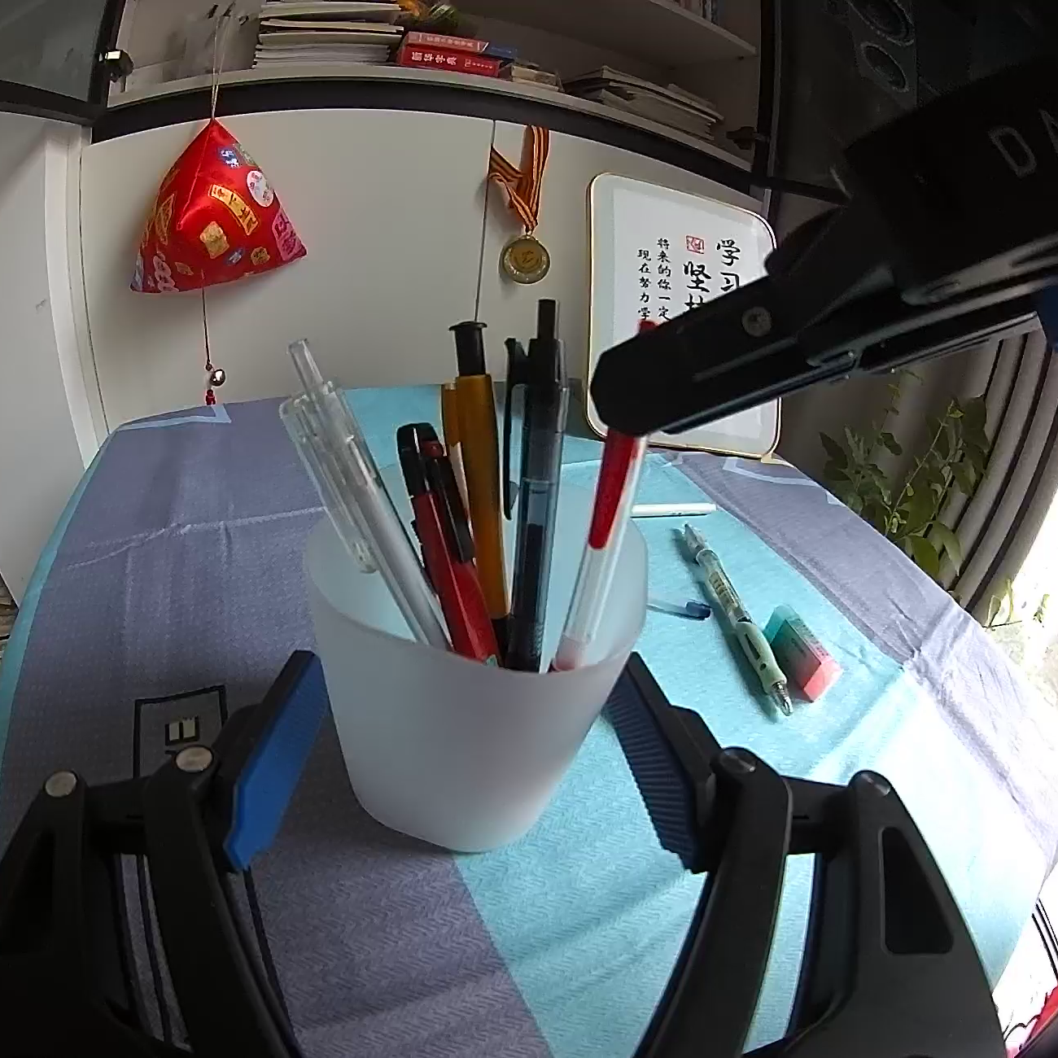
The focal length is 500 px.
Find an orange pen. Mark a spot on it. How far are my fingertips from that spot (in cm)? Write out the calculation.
Where the fingertips would meet: at (472, 662), depth ≈ 13.1 cm
Orange pen: at (477, 413), depth ≈ 11.9 cm
Ahead = object depth - fingertip depth = 11.9 - 13.1 = -1.2 cm
Right of the fingertips ≈ 0.1 cm
Down from the fingertips ≈ -6.4 cm
Distance = √(ahead² + right² + down²) = √((-1.2)² + 0.1² + (-6.4)²) = 6.5 cm
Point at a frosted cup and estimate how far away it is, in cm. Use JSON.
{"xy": [459, 751], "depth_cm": 9.1}
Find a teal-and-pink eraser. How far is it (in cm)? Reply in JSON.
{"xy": [811, 670], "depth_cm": 18.4}
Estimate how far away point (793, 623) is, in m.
0.20
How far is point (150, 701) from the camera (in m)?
0.16
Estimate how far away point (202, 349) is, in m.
0.53
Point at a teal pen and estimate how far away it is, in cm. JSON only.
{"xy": [748, 633], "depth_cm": 20.7}
